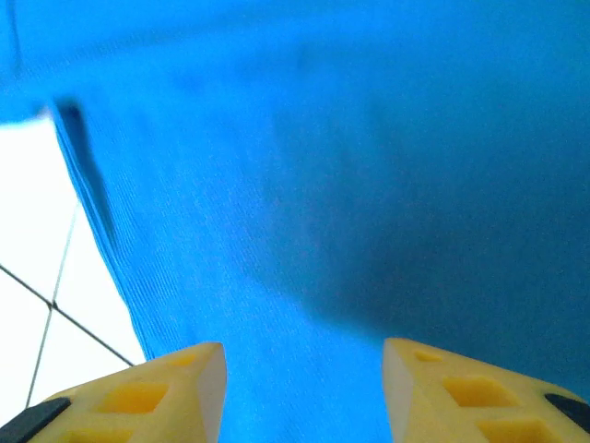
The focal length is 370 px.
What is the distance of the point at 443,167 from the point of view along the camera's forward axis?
0.110m

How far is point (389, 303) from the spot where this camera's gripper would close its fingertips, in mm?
41

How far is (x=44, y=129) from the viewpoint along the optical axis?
0.176 metres

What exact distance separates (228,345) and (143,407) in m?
0.072

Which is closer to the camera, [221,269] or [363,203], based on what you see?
[363,203]

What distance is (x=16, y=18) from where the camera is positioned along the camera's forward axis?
174 mm

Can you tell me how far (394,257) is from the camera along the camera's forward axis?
0.119 m

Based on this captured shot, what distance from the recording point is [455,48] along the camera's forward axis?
10.6 centimetres

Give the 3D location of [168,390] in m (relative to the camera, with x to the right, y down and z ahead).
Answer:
(-0.024, 0.031, 0.067)

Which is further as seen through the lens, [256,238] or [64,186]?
[64,186]

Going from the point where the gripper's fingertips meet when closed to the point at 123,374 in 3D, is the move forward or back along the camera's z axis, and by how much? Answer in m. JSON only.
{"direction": "back", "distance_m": 0.020}

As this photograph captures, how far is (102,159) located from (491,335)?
166 millimetres

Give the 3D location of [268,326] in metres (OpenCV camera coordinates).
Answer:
(-0.010, 0.038, 0.136)

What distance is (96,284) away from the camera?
172mm

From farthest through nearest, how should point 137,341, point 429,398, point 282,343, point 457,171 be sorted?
point 137,341 > point 282,343 > point 457,171 > point 429,398

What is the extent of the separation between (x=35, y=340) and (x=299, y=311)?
15.6 centimetres

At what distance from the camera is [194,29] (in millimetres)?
137

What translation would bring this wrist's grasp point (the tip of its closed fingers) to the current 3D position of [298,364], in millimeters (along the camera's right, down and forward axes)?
(-1, 17, 41)

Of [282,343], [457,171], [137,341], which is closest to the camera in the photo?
[457,171]

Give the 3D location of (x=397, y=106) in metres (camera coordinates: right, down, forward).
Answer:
(0.032, -0.037, 0.113)

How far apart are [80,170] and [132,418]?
141mm

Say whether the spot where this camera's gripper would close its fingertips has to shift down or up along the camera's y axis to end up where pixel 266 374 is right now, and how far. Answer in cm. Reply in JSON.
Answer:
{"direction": "down", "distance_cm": 2.2}

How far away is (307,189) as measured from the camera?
0.126 metres

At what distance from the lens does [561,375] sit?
0.104 meters

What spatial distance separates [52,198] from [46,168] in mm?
15

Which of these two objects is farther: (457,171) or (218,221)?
(218,221)

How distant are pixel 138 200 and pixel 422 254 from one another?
0.115 m
